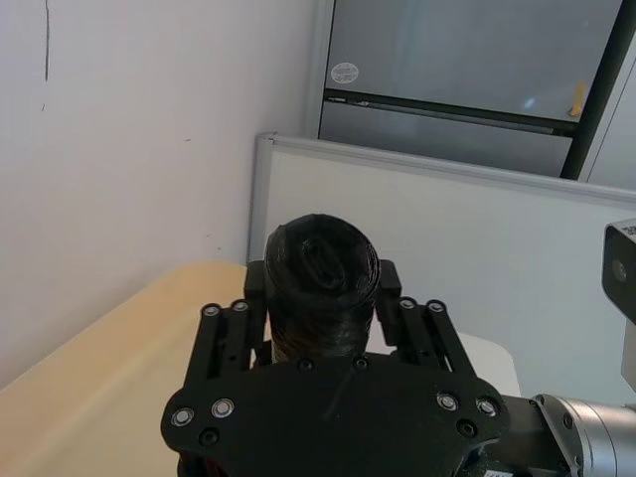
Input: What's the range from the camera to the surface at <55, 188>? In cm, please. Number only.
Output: 36.6
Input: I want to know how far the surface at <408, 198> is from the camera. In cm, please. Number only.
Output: 72.0
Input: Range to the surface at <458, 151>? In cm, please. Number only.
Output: 113.1
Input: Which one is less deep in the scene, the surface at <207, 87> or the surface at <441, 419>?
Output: surface at <441, 419>
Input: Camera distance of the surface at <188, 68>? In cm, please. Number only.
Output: 49.1
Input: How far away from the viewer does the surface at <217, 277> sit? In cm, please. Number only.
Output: 57.8
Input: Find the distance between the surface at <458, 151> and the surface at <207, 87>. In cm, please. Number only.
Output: 81.8
